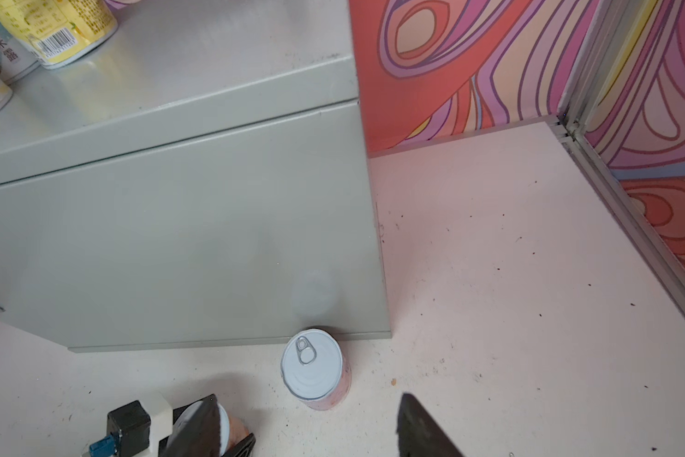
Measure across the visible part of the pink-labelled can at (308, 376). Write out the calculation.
Actual size ≈ 7.1 cm
Endpoints: (292, 393), (339, 346)
Apparent size = √((339 − 292)² + (393 − 346)²) = 66 px
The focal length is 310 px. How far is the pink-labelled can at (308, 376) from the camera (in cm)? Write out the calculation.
Distance = focal length × actual size ÷ apparent size = 310 × 7.1 ÷ 66 = 33.3 cm
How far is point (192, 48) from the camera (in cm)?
19.5
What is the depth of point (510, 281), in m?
0.406
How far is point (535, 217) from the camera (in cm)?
44.4
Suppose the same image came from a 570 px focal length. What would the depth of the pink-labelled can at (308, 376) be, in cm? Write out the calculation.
Distance = focal length × actual size ÷ apparent size = 570 × 7.1 ÷ 66 = 61.3 cm
